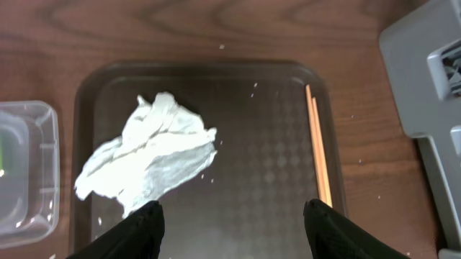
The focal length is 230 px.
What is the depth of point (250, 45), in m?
0.316
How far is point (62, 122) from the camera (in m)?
0.252
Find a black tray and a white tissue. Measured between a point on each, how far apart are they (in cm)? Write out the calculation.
Black tray: pixel (234, 216), depth ≈ 26.8 cm
White tissue: pixel (151, 159), depth ≈ 25.4 cm
Gap in the image plane ≈ 11.2 cm
Depth gap = 26.8 - 25.4 = 1.4 cm
Distance = √(gap in the image plane² + depth gap²) = √(11.2² + 1.4²) = 11.3 cm
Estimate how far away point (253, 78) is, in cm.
30.5
